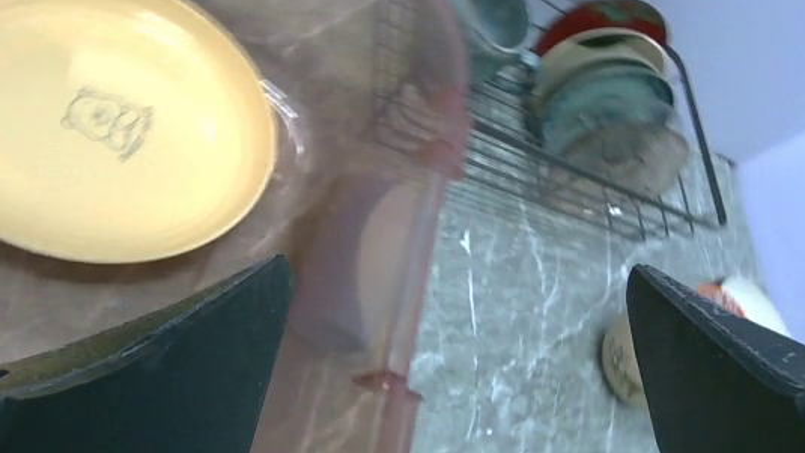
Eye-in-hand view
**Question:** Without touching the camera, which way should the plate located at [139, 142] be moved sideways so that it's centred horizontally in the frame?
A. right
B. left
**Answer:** A

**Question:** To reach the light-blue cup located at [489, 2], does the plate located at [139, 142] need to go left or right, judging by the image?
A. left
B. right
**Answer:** B

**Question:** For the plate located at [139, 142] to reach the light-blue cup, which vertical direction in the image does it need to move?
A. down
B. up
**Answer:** B

